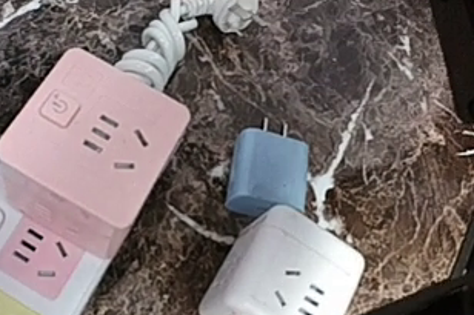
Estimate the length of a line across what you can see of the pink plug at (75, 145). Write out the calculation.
True size ≈ 5.8 cm
Edge pixels: (19, 114), (151, 188)
Size in pixels = √((151 − 19)² + (188 − 114)²) = 151 px
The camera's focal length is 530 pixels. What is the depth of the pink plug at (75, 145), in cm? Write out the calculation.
Distance = focal length × true size ÷ size in pixels = 530 × 5.8 ÷ 151 = 20.4 cm
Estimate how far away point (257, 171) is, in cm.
28.4
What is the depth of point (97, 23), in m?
0.326
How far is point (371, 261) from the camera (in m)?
0.313
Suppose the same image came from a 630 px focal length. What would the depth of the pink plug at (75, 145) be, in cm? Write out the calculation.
Distance = focal length × true size ÷ size in pixels = 630 × 5.8 ÷ 151 = 24.2 cm
